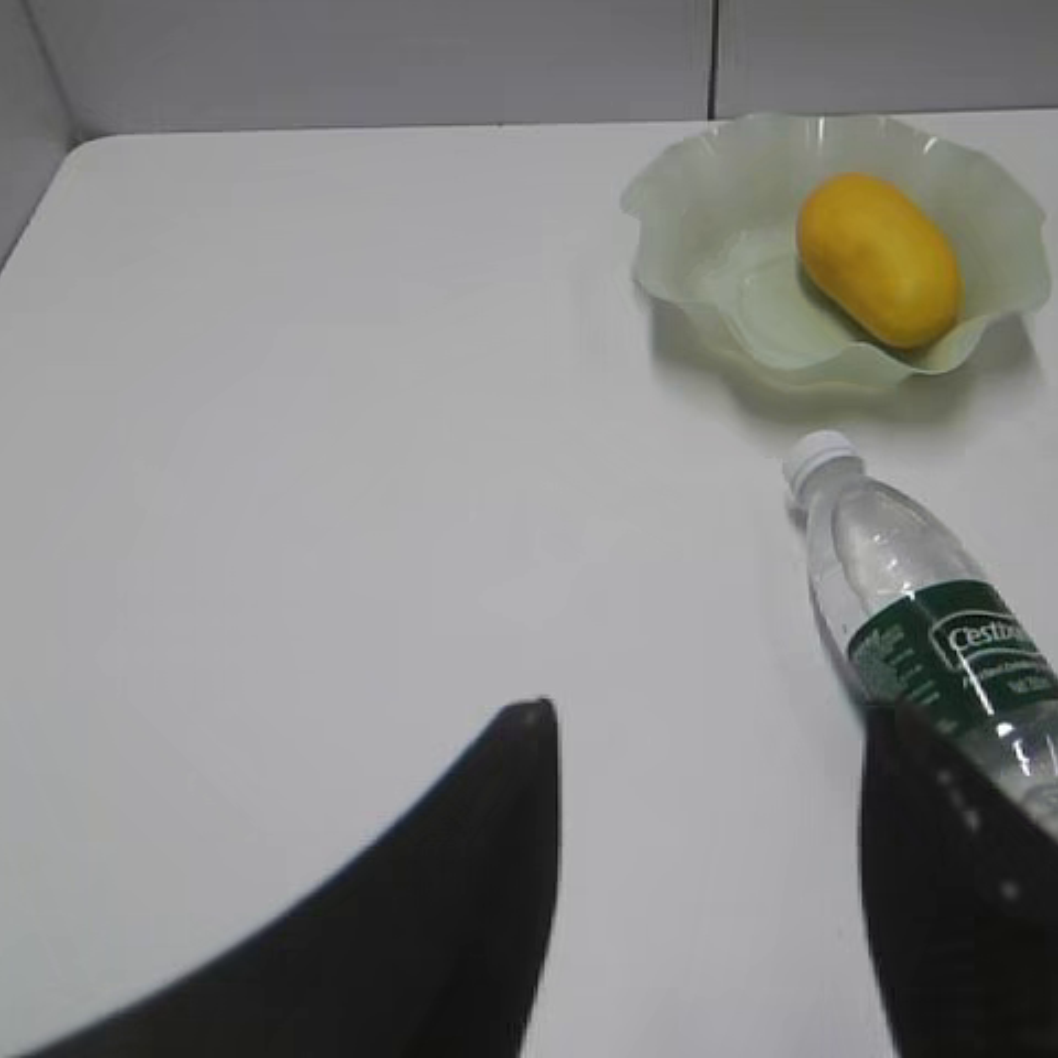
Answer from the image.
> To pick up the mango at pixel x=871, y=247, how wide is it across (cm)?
~6 cm
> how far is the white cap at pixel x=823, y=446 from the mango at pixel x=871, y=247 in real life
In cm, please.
~13 cm
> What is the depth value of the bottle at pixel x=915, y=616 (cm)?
~38 cm
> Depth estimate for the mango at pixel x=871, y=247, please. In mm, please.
~522 mm
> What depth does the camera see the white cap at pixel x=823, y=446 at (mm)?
~449 mm
